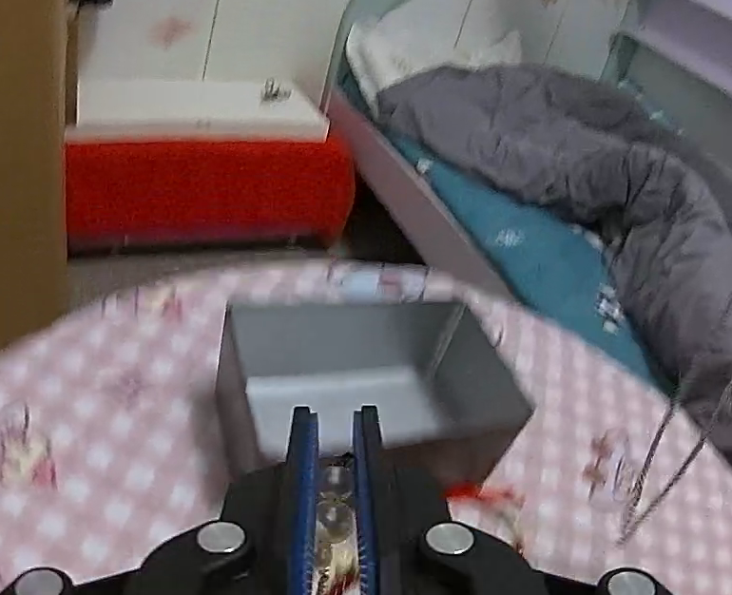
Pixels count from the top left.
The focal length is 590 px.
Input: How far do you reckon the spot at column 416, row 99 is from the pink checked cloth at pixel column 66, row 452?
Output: 1314 millimeters
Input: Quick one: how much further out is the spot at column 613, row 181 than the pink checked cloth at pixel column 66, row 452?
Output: 896 millimeters
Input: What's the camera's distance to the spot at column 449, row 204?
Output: 1232 millimeters
